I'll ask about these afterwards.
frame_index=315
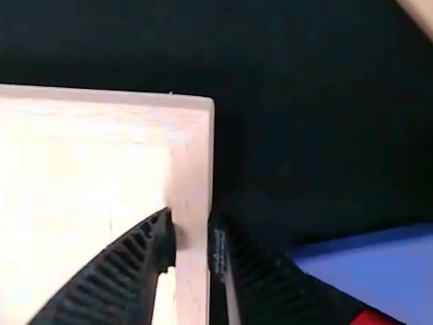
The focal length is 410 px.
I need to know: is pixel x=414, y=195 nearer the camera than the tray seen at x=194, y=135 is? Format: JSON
{"result": false}

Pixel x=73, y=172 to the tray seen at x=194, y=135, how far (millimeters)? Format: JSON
{"result_mm": 45}

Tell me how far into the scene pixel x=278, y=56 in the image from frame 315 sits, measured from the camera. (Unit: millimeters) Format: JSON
{"result_mm": 116}

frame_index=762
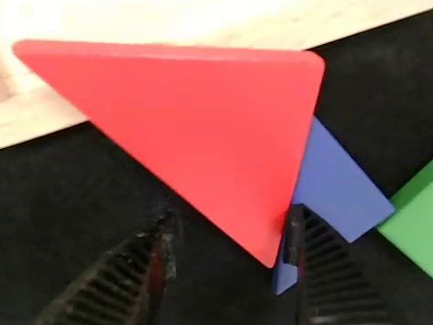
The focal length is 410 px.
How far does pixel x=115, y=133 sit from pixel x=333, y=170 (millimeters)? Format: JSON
{"result_mm": 63}

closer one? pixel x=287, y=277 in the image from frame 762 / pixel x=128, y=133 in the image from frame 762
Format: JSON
{"result": "pixel x=128, y=133 in the image from frame 762"}

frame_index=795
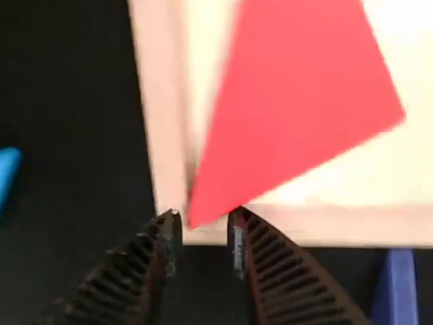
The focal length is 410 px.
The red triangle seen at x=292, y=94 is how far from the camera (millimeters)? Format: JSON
{"result_mm": 121}

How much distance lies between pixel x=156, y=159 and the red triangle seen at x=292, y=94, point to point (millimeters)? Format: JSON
{"result_mm": 45}

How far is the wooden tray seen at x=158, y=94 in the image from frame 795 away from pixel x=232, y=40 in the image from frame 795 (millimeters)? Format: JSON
{"result_mm": 26}

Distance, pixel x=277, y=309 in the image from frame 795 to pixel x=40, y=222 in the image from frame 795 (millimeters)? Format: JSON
{"result_mm": 94}

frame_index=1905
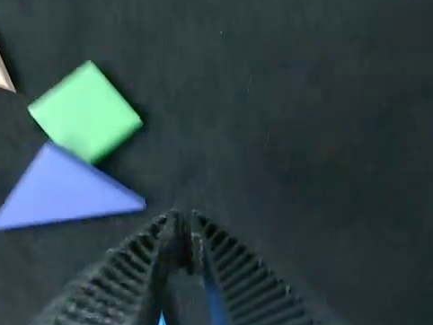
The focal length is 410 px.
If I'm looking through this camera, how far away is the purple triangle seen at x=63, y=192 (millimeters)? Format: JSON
{"result_mm": 174}

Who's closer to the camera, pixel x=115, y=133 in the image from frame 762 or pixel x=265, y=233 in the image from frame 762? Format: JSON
{"result": "pixel x=115, y=133 in the image from frame 762"}

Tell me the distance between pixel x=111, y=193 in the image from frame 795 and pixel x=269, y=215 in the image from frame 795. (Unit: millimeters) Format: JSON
{"result_mm": 54}

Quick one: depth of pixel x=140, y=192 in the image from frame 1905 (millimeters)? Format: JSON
{"result_mm": 184}

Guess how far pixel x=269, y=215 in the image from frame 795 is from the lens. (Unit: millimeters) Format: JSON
{"result_mm": 138}

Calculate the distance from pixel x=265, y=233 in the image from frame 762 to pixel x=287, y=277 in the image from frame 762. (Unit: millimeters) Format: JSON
{"result_mm": 22}

